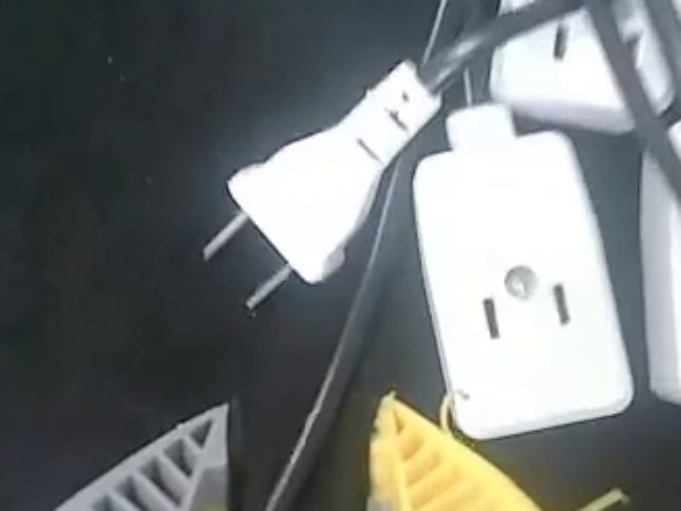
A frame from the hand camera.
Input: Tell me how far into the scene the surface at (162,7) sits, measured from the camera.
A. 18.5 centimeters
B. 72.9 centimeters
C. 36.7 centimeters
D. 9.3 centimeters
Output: A.
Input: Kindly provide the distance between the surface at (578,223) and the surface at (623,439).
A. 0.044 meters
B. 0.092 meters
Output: A.
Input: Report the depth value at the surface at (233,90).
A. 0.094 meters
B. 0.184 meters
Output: B.
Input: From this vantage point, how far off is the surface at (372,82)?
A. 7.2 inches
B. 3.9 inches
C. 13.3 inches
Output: A.
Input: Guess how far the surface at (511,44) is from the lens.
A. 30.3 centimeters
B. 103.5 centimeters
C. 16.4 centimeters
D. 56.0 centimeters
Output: C.
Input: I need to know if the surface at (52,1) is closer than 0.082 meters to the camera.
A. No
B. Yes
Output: A.
